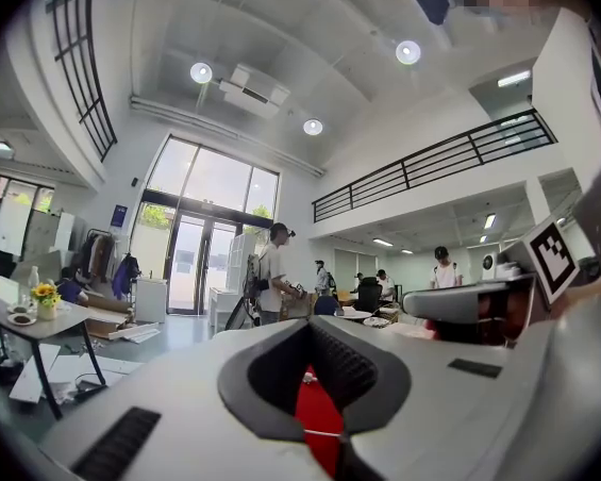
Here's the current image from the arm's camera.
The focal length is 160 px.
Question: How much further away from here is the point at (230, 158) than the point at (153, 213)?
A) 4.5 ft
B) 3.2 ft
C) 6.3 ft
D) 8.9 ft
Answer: A) 4.5 ft

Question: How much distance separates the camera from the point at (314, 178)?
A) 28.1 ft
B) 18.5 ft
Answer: B) 18.5 ft

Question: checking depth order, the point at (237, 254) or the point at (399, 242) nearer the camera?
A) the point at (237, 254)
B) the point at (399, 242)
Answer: A) the point at (237, 254)

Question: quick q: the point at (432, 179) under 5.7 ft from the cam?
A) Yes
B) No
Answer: B) No

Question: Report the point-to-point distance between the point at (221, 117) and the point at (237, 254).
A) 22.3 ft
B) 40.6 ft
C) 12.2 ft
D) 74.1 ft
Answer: C) 12.2 ft

